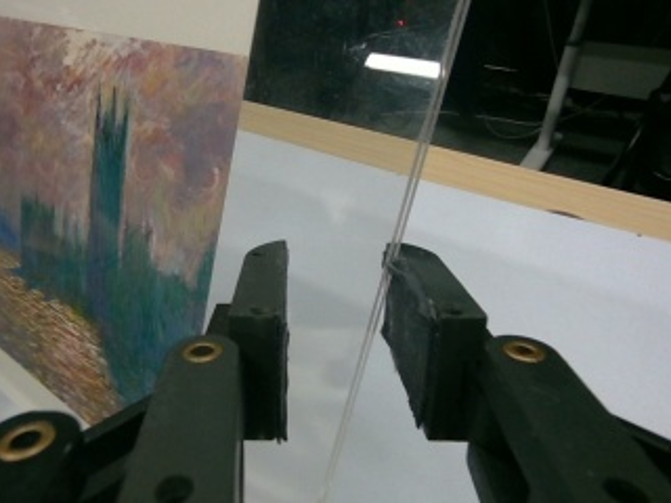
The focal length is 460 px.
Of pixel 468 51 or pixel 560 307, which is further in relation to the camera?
pixel 468 51

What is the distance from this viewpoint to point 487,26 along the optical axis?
1.746 m

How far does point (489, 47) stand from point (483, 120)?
282 millimetres

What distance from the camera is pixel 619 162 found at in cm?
111.1

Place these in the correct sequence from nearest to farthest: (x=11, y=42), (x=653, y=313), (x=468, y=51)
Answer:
(x=11, y=42) < (x=653, y=313) < (x=468, y=51)

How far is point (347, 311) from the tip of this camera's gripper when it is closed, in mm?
19

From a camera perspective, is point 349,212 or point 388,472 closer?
point 349,212

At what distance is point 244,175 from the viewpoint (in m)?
0.104

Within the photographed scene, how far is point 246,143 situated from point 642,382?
0.281 m

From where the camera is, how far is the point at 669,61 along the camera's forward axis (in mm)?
1415

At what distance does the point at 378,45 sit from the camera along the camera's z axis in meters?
0.084

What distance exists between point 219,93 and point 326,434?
0.082 meters

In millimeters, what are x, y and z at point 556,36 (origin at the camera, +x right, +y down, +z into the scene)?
(804, -786, 1723)

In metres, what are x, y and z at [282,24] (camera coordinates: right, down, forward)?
(-0.011, -0.047, 0.093)

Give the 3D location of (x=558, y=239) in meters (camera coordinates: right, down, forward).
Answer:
(0.172, -0.009, 0.368)

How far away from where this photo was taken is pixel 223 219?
0.110 meters

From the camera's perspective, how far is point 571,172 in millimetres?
1607

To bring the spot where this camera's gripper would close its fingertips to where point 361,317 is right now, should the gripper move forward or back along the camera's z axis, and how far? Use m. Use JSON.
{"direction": "back", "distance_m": 0.018}

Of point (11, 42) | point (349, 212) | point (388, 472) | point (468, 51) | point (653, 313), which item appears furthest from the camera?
point (468, 51)

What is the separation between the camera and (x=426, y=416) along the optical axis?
0.080 meters

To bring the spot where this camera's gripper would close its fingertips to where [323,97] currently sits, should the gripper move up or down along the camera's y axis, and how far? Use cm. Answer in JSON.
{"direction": "up", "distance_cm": 3.7}

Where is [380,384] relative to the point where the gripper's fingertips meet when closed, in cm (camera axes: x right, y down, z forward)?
(2.7, 7.4, 16.6)

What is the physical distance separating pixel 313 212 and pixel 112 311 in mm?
101

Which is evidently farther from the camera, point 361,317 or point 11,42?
point 11,42

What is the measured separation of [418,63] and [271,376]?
0.059 metres

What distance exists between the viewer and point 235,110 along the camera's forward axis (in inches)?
4.04

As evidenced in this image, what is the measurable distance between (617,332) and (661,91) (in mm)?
786
